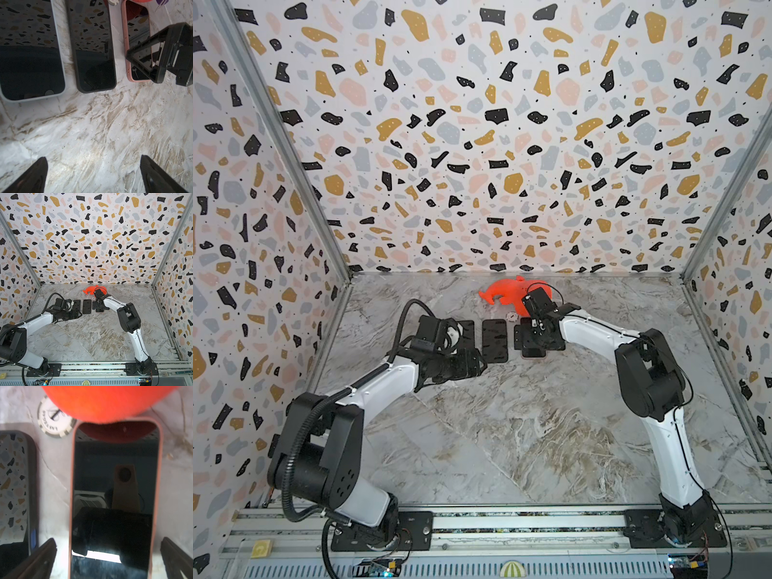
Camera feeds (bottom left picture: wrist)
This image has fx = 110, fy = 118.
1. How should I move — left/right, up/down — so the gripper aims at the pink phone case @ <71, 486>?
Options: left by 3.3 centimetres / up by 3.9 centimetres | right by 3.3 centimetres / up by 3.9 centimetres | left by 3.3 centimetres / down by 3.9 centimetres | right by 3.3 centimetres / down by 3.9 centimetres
left by 3.3 centimetres / up by 3.9 centimetres
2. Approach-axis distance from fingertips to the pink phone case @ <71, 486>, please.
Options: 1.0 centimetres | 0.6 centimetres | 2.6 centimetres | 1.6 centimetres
2.6 centimetres
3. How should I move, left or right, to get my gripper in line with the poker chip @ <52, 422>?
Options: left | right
left
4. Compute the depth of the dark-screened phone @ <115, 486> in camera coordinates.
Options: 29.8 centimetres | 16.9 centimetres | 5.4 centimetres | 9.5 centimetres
9.5 centimetres
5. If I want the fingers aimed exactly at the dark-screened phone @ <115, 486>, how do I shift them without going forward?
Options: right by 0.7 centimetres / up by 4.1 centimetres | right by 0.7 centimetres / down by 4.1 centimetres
right by 0.7 centimetres / up by 4.1 centimetres
